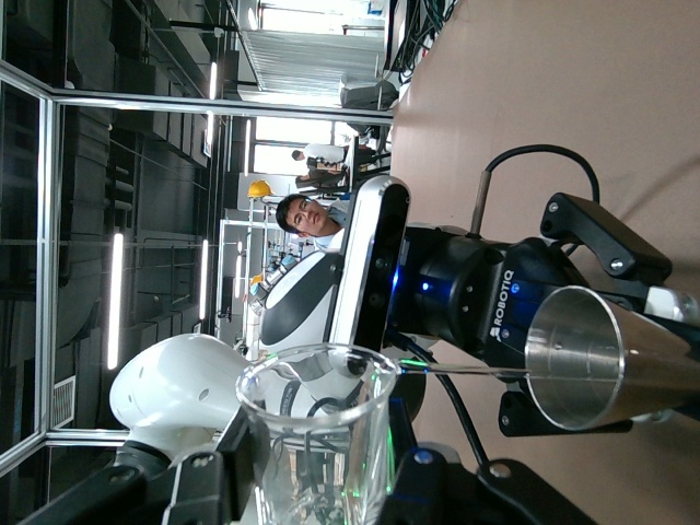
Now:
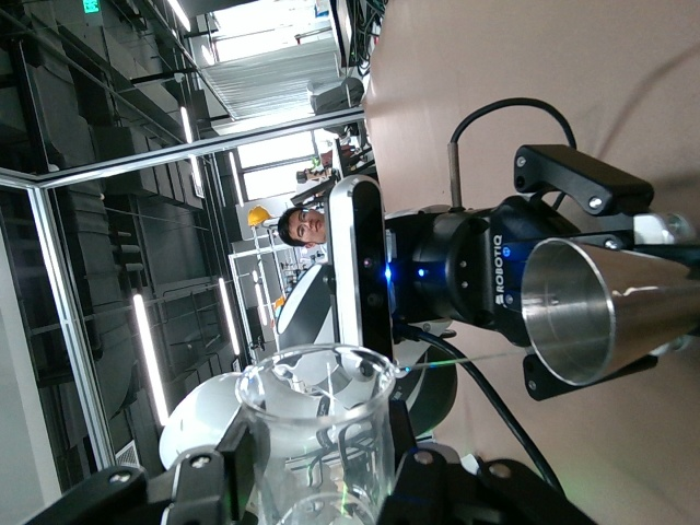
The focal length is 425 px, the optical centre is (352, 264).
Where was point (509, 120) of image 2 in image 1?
[537, 166]
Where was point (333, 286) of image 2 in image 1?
[338, 276]
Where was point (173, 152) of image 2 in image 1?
[193, 104]
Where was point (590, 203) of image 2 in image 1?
[611, 264]
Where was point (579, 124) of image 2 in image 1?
[607, 187]
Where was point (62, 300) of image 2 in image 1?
[45, 218]
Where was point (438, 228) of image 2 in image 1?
[452, 248]
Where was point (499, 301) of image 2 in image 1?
[493, 333]
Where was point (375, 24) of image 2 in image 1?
[429, 37]
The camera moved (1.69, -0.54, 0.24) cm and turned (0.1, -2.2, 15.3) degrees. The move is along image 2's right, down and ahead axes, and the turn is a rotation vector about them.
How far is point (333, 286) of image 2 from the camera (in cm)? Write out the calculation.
Match in image 1: (338, 276)
Lens distortion: small
Without the rotation = (338, 276) rotated by (-0.1, 2.2, -15.3) degrees = (358, 278)
Disparity in x = 358 − 333 = 25 px
Pixels from centre = 358 − 352 = 6 px
Depth = (focal length × move right − pixels from centre × move ahead) / disparity = (425 × 1.69 − 6 × 0.24) / 25 = (718.25 − 1.44) / 25 = 716.81 / 25 = 28.7 cm
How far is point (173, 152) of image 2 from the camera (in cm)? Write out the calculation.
Match in image 1: (193, 104)
Lens distortion: small
Without the rotation = (193, 104) rotated by (-0.1, 2.2, -15.3) degrees = (176, 152)
Disparity in x = 176 − 173 = 3 px, too small to triangulate
Estimated depth ≈ 141.1 cm
